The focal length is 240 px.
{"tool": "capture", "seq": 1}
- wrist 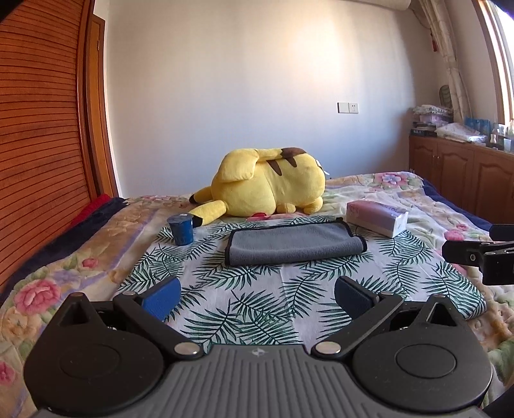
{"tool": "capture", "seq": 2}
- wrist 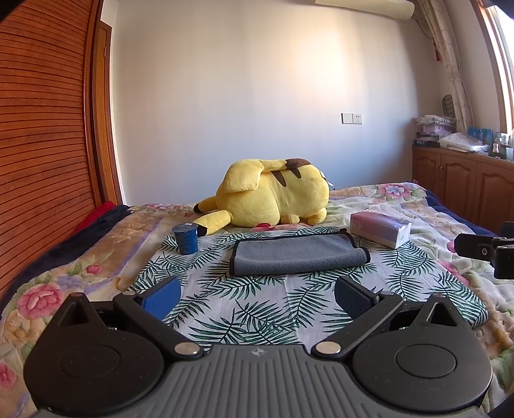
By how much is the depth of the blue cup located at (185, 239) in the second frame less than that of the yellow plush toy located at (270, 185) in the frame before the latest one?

20.1 centimeters

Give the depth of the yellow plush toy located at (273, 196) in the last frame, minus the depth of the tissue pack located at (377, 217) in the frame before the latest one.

22.9 centimeters

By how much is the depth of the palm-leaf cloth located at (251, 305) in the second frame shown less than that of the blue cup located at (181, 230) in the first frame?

18.0 centimeters

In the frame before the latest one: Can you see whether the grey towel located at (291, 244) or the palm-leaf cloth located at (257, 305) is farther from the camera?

the grey towel

